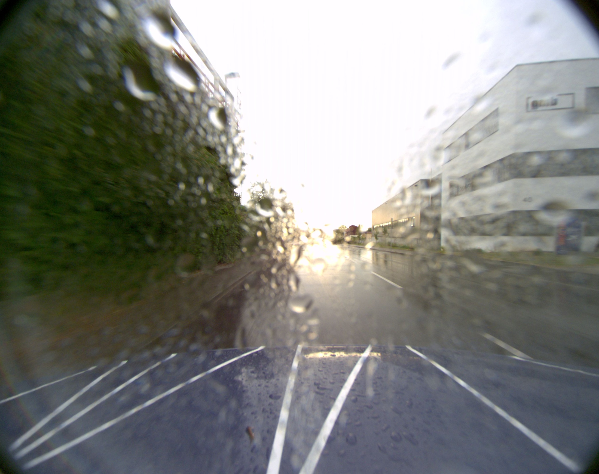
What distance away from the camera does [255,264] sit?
39.8 feet

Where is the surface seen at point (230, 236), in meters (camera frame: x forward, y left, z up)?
(10.29, 3.41, 0.12)

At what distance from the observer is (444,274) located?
2215 cm

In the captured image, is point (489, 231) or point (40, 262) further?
point (489, 231)

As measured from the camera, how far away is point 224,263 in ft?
36.7

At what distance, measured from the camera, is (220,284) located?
7.16 m

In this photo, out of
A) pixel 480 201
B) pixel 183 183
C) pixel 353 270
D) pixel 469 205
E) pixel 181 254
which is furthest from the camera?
pixel 469 205

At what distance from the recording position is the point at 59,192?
12.4ft

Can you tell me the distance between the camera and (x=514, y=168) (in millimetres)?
13553

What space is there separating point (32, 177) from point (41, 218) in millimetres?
614

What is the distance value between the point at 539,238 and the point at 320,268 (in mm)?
14330

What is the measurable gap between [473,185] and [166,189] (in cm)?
2203

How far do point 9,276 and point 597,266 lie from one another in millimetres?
17371

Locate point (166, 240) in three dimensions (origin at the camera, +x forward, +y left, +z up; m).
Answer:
(5.90, 3.77, -0.03)

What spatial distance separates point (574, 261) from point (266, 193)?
3126cm

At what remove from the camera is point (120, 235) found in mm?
4901

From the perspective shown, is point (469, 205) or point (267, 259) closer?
point (267, 259)

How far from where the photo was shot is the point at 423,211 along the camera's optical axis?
2641 centimetres

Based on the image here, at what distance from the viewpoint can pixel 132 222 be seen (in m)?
4.72

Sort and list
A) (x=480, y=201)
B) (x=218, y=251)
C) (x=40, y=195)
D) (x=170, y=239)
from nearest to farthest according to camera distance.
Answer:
1. (x=40, y=195)
2. (x=170, y=239)
3. (x=218, y=251)
4. (x=480, y=201)

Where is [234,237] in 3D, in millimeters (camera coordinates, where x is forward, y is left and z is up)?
(10967, 3472, 92)

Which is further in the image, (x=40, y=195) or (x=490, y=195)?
(x=490, y=195)

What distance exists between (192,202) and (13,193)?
2.62 metres
